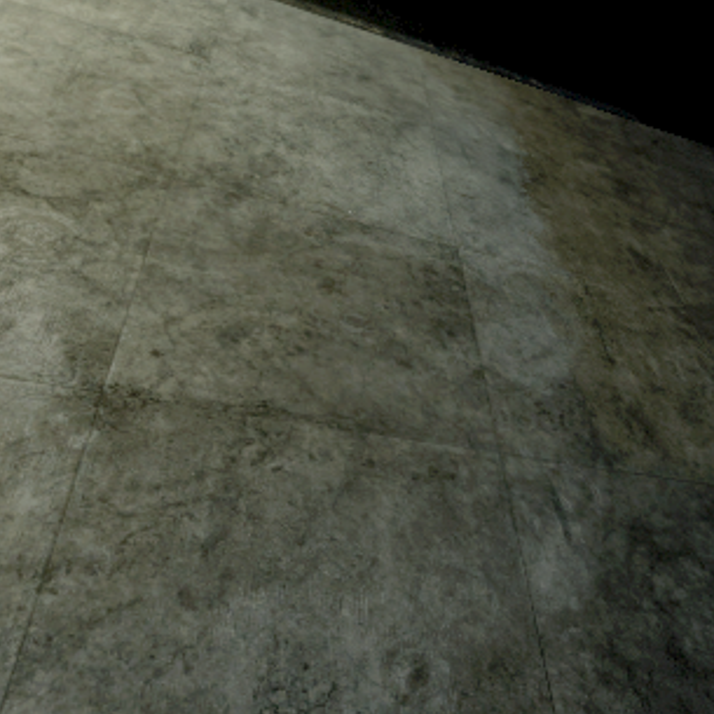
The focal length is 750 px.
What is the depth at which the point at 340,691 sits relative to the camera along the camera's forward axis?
5.85 ft

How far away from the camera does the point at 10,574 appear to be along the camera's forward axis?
182 centimetres

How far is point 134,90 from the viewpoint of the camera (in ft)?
12.0

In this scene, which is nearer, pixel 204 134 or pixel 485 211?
pixel 204 134

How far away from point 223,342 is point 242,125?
1.57 metres

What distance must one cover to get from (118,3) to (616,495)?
12.2 ft

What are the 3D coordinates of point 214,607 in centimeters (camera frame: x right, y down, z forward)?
(-33, 60, 187)

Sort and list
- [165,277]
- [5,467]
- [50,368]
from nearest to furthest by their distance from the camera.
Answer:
[5,467], [50,368], [165,277]

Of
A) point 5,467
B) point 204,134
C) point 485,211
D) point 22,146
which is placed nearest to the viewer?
point 5,467

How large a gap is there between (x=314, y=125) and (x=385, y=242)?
3.27 feet

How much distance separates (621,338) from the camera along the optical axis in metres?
3.26

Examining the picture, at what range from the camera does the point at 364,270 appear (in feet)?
10.2

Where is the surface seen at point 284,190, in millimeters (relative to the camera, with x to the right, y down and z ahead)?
(-289, -729, 3378)

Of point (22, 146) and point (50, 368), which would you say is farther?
point (22, 146)

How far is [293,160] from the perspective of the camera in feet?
11.8

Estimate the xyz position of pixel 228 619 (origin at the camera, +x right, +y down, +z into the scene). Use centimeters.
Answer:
(-29, 63, 186)

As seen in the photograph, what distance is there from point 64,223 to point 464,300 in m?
1.51

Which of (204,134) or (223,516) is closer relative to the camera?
(223,516)

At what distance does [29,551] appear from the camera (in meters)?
1.87

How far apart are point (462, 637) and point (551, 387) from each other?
1.20m

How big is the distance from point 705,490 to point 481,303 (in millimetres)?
1179

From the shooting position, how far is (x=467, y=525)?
2.24m

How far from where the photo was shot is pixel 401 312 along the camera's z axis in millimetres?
2951
